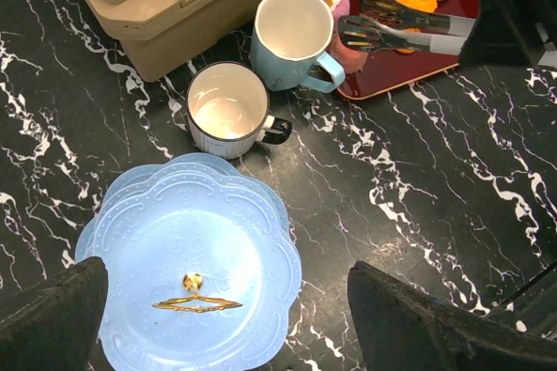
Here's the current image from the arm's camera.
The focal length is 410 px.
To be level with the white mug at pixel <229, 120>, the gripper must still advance 27 cm.
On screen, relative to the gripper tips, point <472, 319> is lower.
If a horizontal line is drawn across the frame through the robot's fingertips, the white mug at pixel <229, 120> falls above it.
